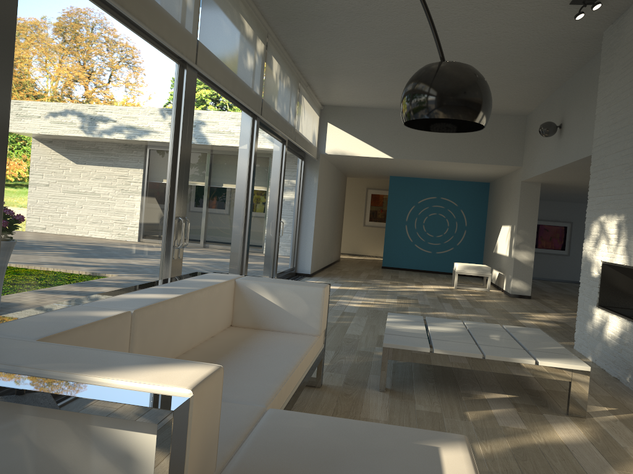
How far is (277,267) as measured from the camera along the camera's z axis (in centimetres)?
782

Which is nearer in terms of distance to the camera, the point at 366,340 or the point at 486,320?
the point at 366,340

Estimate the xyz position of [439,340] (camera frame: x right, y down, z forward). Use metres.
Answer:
(0.81, 0.73, 3.64)

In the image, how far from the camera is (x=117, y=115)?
3.14 meters

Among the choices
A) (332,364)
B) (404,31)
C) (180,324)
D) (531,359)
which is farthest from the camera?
(404,31)

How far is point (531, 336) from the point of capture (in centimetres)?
405

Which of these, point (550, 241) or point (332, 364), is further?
point (550, 241)

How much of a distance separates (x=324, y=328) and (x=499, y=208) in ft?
28.3

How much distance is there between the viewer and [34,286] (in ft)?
8.36

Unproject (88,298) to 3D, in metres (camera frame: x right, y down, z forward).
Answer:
(-0.93, 0.28, 2.24)

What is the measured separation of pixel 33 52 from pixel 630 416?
3.81 meters

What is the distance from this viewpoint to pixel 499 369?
331cm

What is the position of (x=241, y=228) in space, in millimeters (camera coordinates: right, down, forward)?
(-788, -14, 5751)

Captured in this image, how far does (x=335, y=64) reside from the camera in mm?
7071

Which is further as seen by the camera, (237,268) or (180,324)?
(237,268)

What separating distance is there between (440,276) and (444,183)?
2182 millimetres

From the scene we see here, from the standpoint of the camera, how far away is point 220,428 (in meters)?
1.70

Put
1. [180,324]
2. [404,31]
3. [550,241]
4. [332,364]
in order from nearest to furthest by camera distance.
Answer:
[180,324] → [332,364] → [404,31] → [550,241]

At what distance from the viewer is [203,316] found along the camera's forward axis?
273cm

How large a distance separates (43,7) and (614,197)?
4352mm

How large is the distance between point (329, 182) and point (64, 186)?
865cm

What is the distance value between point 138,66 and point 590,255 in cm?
418

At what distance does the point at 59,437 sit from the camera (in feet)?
3.98
